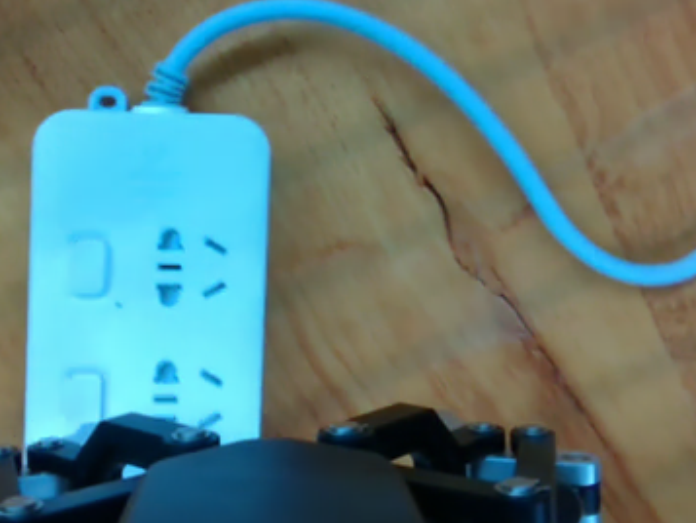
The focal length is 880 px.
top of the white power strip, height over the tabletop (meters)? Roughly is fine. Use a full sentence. Measured up from the tabletop, the highest point of the white power strip is at 0.03 metres.
